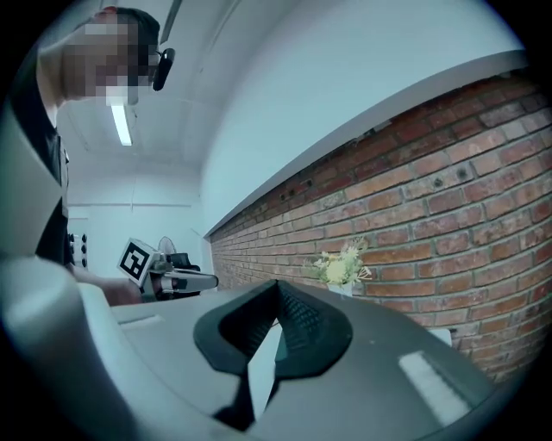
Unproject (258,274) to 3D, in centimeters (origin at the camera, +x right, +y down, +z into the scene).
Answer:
(-15.8, 43.6, 97.0)

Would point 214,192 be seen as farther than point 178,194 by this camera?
No

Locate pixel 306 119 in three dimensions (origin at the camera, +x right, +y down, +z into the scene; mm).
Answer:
(105, -370, 409)

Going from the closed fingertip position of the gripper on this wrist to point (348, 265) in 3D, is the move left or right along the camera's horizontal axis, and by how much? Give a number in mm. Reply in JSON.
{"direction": "right", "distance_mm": 197}

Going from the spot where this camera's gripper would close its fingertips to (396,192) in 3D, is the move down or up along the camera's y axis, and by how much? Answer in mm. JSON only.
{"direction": "up", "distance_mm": 136}

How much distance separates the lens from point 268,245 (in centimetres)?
85.2

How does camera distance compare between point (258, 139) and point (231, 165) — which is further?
point (231, 165)

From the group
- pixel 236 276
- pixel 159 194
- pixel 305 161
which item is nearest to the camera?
pixel 305 161

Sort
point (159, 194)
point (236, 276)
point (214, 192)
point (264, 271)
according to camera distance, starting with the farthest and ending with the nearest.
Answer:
point (159, 194)
point (214, 192)
point (236, 276)
point (264, 271)

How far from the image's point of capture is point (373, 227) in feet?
1.256

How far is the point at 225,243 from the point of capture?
5.352ft

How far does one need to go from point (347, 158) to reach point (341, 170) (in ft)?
0.169

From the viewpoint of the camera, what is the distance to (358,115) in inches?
10.78

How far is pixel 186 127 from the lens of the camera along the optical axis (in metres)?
1.679

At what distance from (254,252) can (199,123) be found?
2.292 metres

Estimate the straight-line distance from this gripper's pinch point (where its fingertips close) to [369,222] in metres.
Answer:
0.429

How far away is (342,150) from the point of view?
1.480ft

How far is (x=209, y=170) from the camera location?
1859 mm

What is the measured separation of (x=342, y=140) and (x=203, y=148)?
9.359ft

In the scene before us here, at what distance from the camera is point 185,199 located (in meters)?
2.485

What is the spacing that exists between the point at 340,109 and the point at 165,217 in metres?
3.137

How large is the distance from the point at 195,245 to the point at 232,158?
2.199m

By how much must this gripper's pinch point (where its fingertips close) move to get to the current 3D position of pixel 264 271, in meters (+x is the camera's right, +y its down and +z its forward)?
(-0.094, 0.330, 0.793)

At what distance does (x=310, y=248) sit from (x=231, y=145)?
1.075m

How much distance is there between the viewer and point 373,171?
37.2cm

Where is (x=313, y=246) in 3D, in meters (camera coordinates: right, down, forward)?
(0.160, 0.127, 0.576)

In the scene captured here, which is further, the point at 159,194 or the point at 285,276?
the point at 159,194
